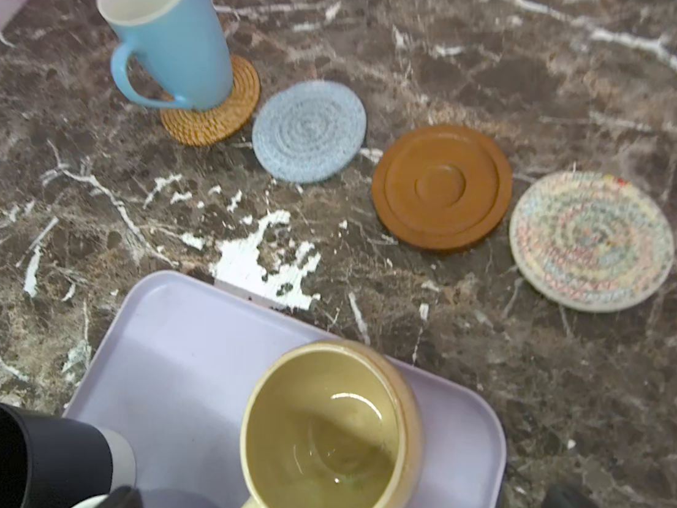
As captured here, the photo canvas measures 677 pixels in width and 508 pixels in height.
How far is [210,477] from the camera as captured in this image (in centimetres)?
28.7

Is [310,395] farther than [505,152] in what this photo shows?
No

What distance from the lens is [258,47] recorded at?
0.45m

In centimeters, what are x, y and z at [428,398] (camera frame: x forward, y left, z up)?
(28.1, -6.2, -9.3)

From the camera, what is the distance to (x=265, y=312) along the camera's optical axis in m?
0.32

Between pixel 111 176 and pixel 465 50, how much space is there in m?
0.36

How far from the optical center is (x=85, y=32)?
51.4 cm

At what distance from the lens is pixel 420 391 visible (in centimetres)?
28.4

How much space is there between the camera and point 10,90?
49.8cm

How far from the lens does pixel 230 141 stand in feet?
1.33

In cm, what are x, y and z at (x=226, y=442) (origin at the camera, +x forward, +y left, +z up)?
(29.5, 8.1, -12.8)

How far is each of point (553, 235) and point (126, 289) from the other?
353mm

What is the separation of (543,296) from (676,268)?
0.09m

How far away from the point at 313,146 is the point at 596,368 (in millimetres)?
274

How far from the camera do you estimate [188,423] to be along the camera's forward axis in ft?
1.00

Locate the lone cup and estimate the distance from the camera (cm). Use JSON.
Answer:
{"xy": [169, 25], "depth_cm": 32.9}

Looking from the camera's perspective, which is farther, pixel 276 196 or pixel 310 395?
pixel 276 196
